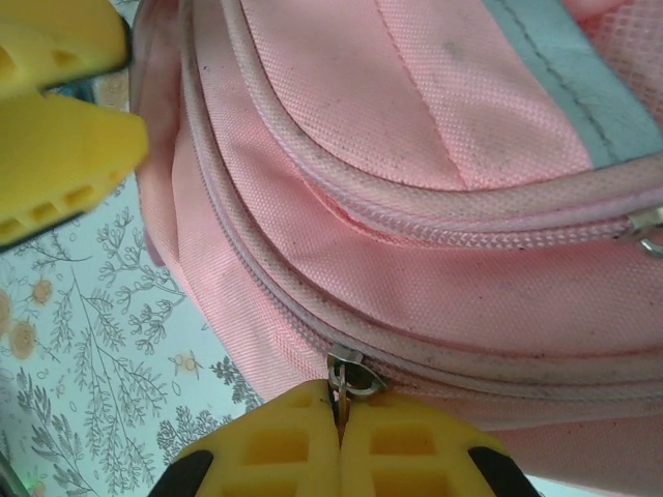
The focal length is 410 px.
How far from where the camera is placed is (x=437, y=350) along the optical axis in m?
0.090

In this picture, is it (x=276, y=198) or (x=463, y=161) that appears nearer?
(x=463, y=161)

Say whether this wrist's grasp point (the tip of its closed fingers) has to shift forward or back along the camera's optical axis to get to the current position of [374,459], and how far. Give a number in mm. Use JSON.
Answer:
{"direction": "back", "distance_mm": 33}

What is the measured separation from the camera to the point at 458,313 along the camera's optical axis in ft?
0.298

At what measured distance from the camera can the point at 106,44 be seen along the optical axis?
0.297ft

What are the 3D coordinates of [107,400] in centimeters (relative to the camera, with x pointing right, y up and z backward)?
(-14.7, -9.9, -26.0)

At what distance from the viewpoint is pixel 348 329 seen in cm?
9.6

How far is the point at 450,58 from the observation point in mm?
88

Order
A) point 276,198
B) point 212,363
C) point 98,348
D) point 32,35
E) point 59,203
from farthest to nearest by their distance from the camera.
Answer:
point 98,348 → point 212,363 → point 59,203 → point 276,198 → point 32,35

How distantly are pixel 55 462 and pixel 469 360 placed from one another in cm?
30.7

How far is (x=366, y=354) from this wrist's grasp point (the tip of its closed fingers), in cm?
1.2

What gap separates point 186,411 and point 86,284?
0.121 m

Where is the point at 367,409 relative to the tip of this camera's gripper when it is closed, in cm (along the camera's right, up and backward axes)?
(0.5, 0.5, 1.7)

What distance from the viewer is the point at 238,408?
22.3 centimetres

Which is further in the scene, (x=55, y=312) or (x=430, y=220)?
(x=55, y=312)

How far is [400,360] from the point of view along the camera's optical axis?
0.091m

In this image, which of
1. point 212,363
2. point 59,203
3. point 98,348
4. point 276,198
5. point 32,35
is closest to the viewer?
point 32,35

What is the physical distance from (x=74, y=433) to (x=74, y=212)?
8.02 inches

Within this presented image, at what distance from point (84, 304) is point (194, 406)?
0.379 ft

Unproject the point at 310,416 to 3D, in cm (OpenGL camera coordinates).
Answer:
(-0.4, -3.1, -7.3)

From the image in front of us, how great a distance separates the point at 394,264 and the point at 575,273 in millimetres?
39

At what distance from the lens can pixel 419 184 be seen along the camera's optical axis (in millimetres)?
90

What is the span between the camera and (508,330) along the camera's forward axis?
8.8 cm

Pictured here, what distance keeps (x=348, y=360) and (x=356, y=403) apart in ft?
0.049

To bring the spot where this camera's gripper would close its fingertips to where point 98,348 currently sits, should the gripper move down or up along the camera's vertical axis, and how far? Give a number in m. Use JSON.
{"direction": "down", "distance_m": 0.032}

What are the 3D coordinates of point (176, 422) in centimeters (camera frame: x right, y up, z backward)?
(-9.3, -10.3, -23.7)

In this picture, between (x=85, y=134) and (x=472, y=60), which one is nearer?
(x=472, y=60)
